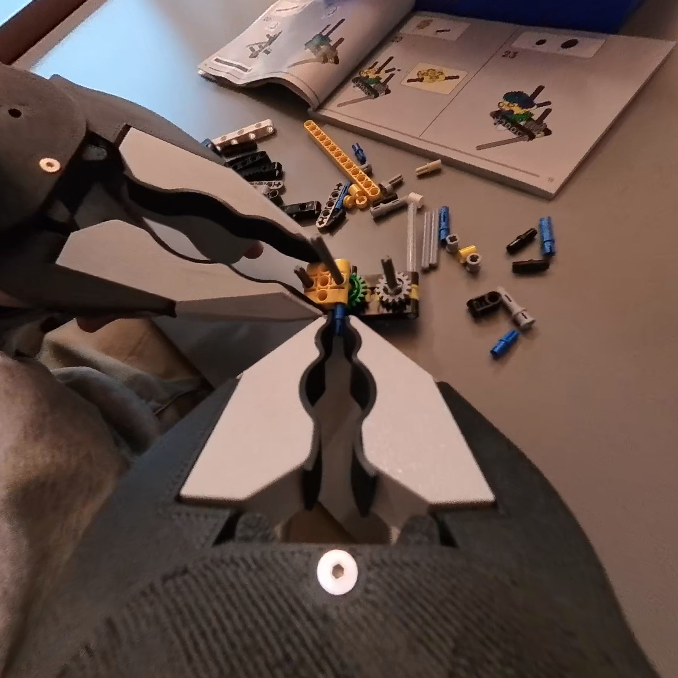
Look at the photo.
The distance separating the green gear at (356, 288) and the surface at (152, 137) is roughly 11.0 centimetres.
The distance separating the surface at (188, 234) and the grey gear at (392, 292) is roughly 11.0 centimetres.
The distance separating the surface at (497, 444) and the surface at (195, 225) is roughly 16.2 centimetres.
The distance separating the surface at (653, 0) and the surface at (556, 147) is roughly 14.2 centimetres.
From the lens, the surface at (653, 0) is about 21.9 centimetres away.
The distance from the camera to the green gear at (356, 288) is 16.5 centimetres.
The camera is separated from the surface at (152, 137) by 14.2 centimetres.
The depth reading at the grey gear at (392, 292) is 16.1 centimetres.
